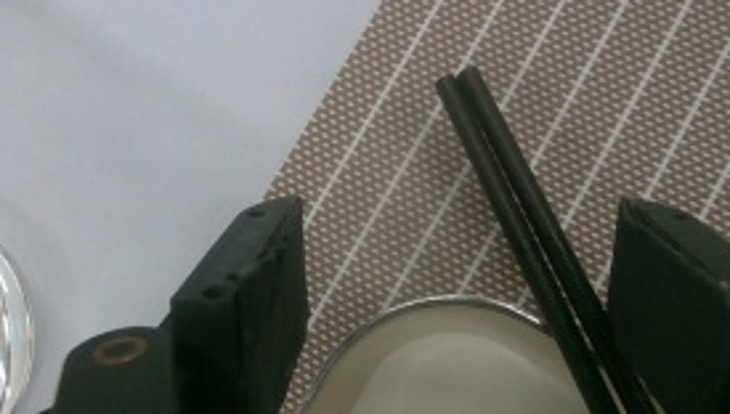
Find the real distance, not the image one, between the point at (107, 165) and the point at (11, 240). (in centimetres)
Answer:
3.0
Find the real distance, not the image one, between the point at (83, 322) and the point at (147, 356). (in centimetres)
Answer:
8.9
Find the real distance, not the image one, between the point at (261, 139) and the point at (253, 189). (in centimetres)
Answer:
1.2
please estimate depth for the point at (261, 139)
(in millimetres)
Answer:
142
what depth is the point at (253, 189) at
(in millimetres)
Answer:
141
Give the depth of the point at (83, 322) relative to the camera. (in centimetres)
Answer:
14.4
